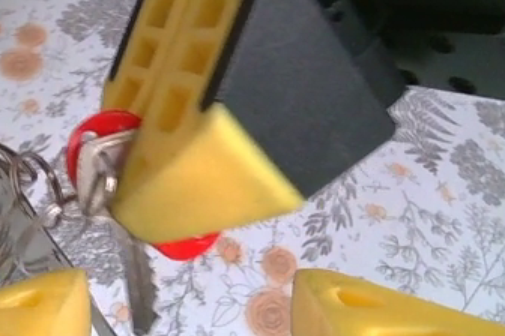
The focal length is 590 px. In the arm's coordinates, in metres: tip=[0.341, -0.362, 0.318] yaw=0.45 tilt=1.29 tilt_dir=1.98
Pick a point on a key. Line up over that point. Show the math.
Key: at (101, 155)
Where the gripper would land: below the image
Error right in the image ≈ -0.018 m
Error up in the image ≈ 0.040 m
Image right, in the arm's axes = (cos(yaw), sin(yaw)) = (cos(0.45), sin(0.45)) = (0.900, 0.435)
Image up, in the arm's axes = (-sin(yaw), cos(yaw)) = (-0.435, 0.900)
Move = error right × image right + error up × image up = -0.018 × (0.900, 0.435) + 0.040 × (-0.435, 0.900) = (-0.034, 0.028) m
Target = tip + move = (0.341, -0.362) + (-0.034, 0.028) = (0.307, -0.334) m
Length of the move = √((-0.034)² + 0.028²) = 0.044 m
Lined up before moving (within 0.02 m)? 0.044 ≥ 0.02, so no
